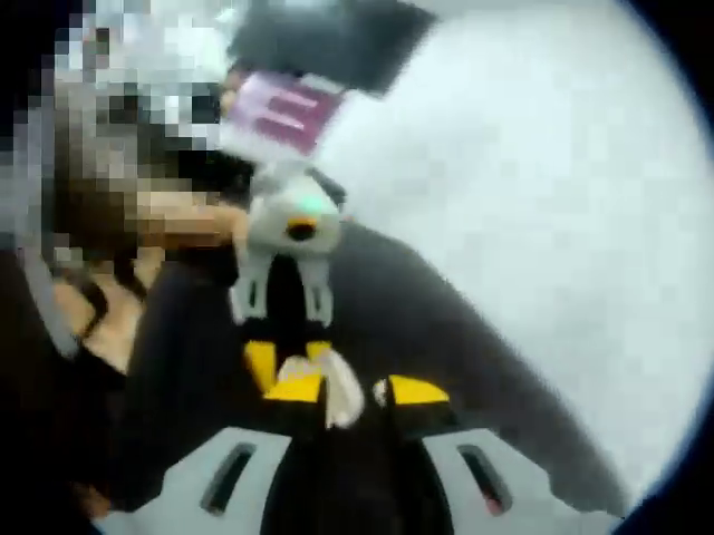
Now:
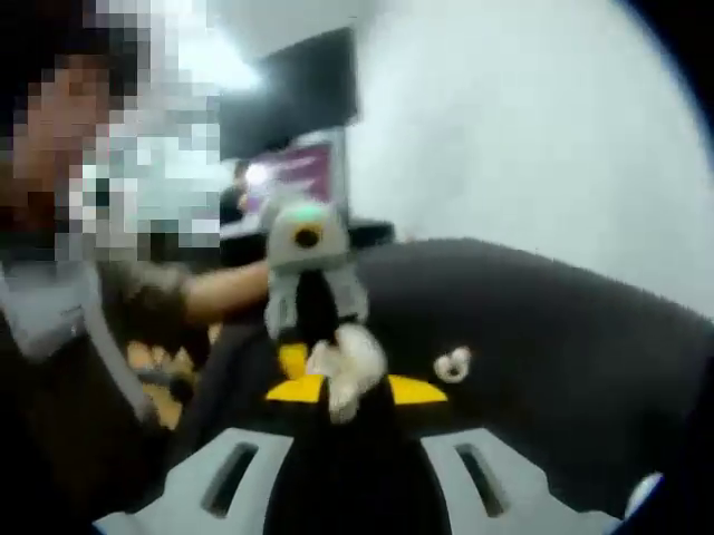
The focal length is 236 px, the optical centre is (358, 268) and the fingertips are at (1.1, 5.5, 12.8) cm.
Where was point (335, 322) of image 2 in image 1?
[304, 326]
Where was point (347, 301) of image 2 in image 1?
[316, 304]
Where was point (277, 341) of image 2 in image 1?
[237, 328]
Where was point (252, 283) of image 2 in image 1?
[209, 224]
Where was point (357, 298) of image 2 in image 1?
[325, 303]
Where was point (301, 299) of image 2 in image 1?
[271, 286]
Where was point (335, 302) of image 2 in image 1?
[305, 302]
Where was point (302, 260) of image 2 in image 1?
[284, 246]
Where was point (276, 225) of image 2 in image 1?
[274, 200]
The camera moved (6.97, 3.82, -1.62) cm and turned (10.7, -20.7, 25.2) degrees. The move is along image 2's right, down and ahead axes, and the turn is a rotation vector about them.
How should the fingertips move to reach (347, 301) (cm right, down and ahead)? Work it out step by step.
Same point in image 1: (316, 304)
Lens distortion: small
With the camera's turn undone = (316, 304) rotated by (-10.7, 20.7, -25.2) degrees = (431, 347)
Parallax in x = 431 - 347 = 84 px
Pixels from centre = 431 - 358 = 73 px
Depth = (focal length × move right - pixels from centre × move ahead) / parallax = (236 × 6.97 - 73 × (-1.62)) / 84 = (1644.92 - (-118.26)) / 84 = 1763.18 / 84 = 21.0 cm
Right of the camera = (x - centre x) × depth / focal length = (347 - 358) × 21.0 / 236 = -1.0 cm
Down from the camera = (y - centre y) × depth / focal length = (301 - 268) × 21.0 / 236 = 2.9 cm
From the fingertips = (right, down, depth) - fingertips = (-1.0, 2.9, 21.0) - (1.1, 5.5, 12.8) = (-2.1, -2.6, 8.2) cm
Between the fingers? no
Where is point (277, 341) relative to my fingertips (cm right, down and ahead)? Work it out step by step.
Same point in image 1: (237, 328)
Lens distortion: significant, but it mostly cancels in the depth
With the camera's turn undone = (237, 328) rotated by (-10.7, 20.7, -25.2) degrees = (368, 397)
Parallax in x = 368 - 277 = 91 px
Pixels from centre = 368 - 358 = 10 px
Depth = (focal length × move right - pixels from centre × move ahead) / parallax = (236 × 6.97 - 10 × (-1.62)) / 91 = (1644.92 - (-16.2)) / 91 = 1661.12 / 91 = 18.3 cm
Right of the camera ≈ -6.7 cm
Down from the camera ≈ 6.1 cm
From the fingertips = (right, down, depth) - fingertips = (-6.7, 6.1, 18.3) - (1.1, 5.5, 12.8) = (-7.8, 0.6, 5.5) cm
Between the fingers? no
